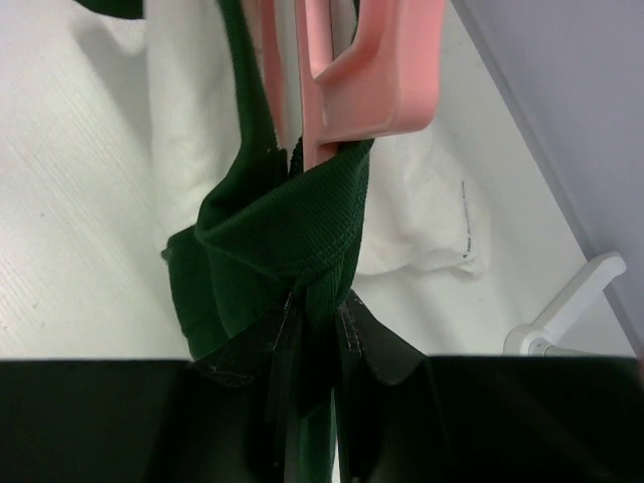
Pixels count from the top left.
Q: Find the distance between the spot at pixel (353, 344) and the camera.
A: The spot at pixel (353, 344) appears at a camera distance of 8.7 cm.
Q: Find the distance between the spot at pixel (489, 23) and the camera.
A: The spot at pixel (489, 23) appears at a camera distance of 49.7 cm.
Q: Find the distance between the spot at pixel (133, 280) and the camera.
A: The spot at pixel (133, 280) appears at a camera distance of 35.5 cm.
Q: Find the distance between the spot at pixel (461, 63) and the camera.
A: The spot at pixel (461, 63) appears at a camera distance of 48.2 cm.
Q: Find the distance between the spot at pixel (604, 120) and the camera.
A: The spot at pixel (604, 120) appears at a camera distance of 45.2 cm.
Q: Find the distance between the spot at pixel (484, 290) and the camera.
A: The spot at pixel (484, 290) appears at a camera distance of 47.9 cm.
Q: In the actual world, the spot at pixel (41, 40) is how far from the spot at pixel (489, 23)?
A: A straight line from the spot at pixel (41, 40) to the spot at pixel (489, 23) would be 49.4 cm long.
